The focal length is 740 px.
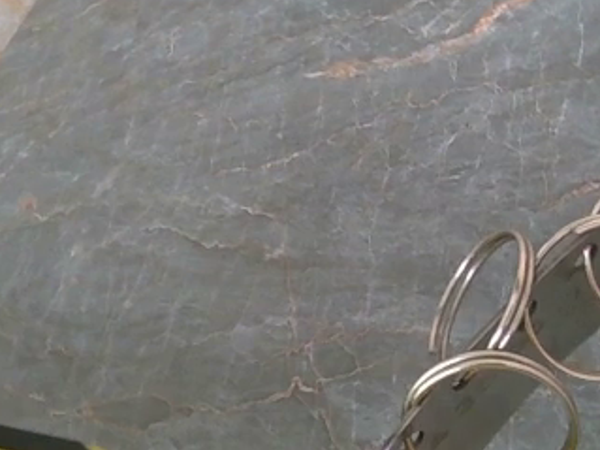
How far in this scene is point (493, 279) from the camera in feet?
0.87

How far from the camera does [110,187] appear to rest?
0.44 metres

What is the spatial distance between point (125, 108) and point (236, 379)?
22.9 cm

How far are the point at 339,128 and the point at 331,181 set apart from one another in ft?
0.10

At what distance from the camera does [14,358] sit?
418mm

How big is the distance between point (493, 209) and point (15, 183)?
1.159 feet

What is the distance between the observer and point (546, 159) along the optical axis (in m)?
0.28

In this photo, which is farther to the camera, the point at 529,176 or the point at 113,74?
the point at 113,74

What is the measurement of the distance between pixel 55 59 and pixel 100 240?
0.21 meters

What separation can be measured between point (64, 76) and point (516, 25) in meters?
0.35

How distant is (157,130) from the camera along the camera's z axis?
0.44 m

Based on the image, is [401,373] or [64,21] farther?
[64,21]

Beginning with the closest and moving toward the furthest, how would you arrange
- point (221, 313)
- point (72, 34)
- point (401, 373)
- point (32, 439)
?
point (32, 439) → point (401, 373) → point (221, 313) → point (72, 34)

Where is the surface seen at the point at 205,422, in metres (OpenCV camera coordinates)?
(-0.040, 0.084, 0.314)

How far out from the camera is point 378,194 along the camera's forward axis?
31.8cm

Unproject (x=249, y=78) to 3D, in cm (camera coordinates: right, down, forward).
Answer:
(-2.7, -8.0, 41.4)

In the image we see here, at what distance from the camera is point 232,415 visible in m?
0.31

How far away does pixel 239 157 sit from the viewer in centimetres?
38.6

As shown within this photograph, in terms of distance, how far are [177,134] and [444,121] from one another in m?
0.17

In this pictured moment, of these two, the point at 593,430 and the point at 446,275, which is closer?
the point at 593,430

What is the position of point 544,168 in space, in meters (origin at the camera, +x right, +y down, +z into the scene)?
(0.093, -0.022, 0.275)

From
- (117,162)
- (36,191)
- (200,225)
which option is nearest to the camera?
(200,225)

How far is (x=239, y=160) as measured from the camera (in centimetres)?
38.5
